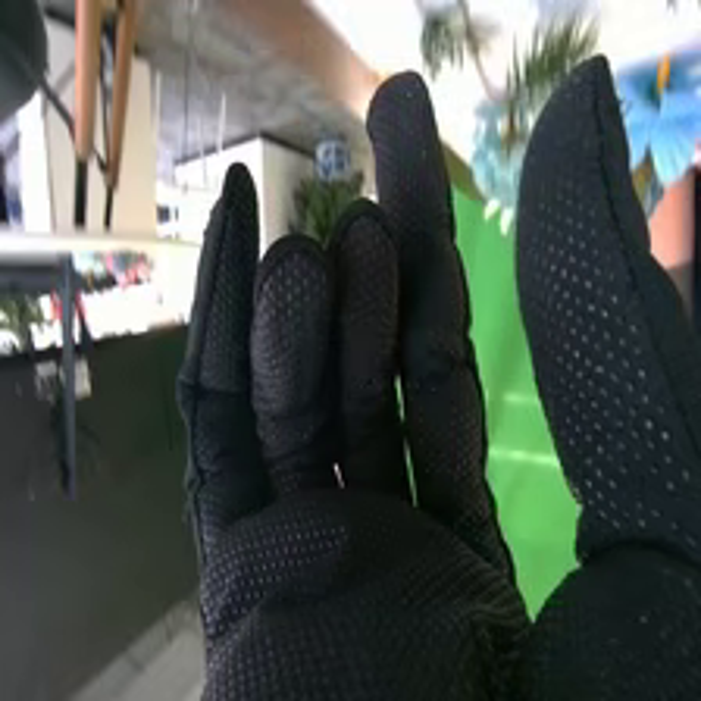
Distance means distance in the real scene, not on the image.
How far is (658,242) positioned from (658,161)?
64.2 cm

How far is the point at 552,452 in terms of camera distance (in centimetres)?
129.7

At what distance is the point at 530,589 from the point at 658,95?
142.2cm

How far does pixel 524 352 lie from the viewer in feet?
4.323

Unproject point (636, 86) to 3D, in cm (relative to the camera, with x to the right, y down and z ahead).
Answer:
(13.9, -7.3, 17.3)

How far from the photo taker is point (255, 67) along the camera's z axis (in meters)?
2.056

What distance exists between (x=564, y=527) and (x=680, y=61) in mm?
1357

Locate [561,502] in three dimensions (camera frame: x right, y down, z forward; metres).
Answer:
(0.761, 0.318, 1.287)

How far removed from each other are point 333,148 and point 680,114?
10.267 feet

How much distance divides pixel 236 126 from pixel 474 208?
6.538 ft

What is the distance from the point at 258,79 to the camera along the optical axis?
7.153ft

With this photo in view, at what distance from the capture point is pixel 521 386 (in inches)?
52.31

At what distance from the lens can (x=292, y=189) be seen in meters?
3.160

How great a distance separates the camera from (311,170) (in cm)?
336.4

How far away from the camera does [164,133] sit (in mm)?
2579

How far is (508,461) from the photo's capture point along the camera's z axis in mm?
1365

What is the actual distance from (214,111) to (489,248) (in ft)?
6.439

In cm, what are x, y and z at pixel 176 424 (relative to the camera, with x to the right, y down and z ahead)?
(-46.1, 11.1, 91.6)
